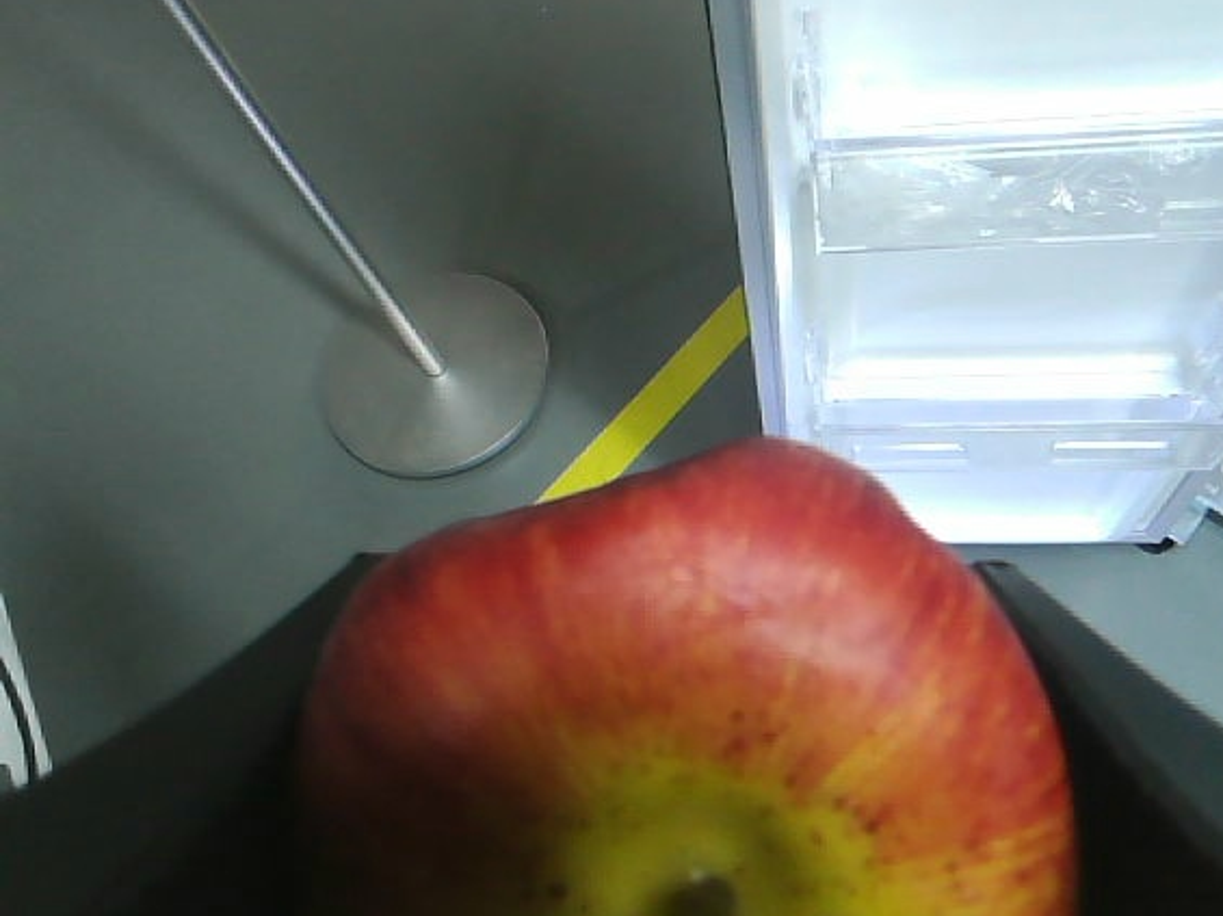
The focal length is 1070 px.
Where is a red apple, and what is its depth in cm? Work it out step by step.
Location: (695, 683)
Opposite edges: (314, 679), (1037, 679)
Size in pixels = 1037 - 314 = 723 px
Physical size ≈ 5.9 cm
Distance from the camera = focal length · physical size / size in pixels = 1070 · 5.9 / 723 = 8.7 cm
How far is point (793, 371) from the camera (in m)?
0.718
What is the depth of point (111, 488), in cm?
127.7
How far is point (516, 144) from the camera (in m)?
1.481
